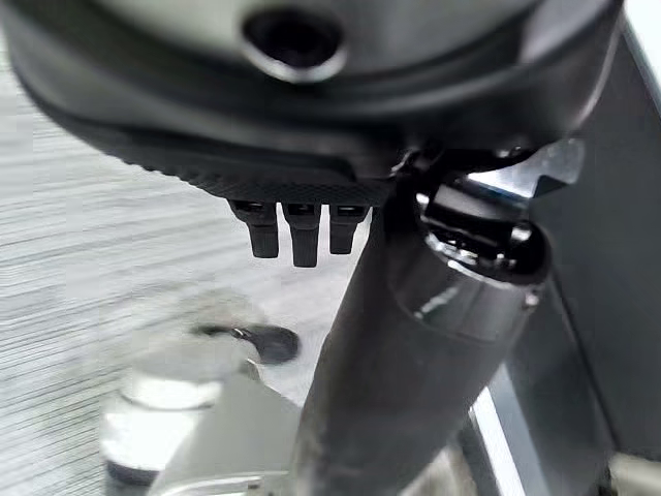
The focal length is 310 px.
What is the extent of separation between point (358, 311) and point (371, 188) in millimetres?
32

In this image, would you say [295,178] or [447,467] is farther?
[447,467]

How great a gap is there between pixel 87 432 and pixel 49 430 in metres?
0.055

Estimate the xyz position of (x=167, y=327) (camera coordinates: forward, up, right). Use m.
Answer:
(0.549, -0.118, -0.311)

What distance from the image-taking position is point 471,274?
61mm

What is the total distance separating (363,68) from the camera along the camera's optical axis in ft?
0.151

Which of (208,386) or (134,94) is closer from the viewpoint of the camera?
(134,94)

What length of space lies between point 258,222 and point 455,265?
107mm

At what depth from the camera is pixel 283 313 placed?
0.613 metres

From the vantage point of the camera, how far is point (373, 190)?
3.12 inches

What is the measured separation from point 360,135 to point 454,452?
81.2 cm

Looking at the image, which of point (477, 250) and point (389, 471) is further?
point (389, 471)

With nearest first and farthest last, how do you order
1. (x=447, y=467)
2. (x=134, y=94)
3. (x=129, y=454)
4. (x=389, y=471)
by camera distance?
(x=134, y=94) < (x=389, y=471) < (x=129, y=454) < (x=447, y=467)

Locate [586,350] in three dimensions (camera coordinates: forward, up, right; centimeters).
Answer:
(65.1, -18.9, 50.1)

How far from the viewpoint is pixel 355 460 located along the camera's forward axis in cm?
9.2

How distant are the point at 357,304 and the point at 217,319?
55.5 cm

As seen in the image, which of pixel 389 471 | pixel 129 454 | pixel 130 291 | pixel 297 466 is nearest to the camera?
pixel 389 471

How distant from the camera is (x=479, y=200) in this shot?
0.070m

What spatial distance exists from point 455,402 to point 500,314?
27 mm

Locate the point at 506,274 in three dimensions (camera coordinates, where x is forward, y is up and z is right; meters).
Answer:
(0.064, -0.003, 0.033)

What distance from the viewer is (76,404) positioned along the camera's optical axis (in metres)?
0.498

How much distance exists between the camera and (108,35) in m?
0.042

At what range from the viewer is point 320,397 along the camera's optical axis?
9.8 cm
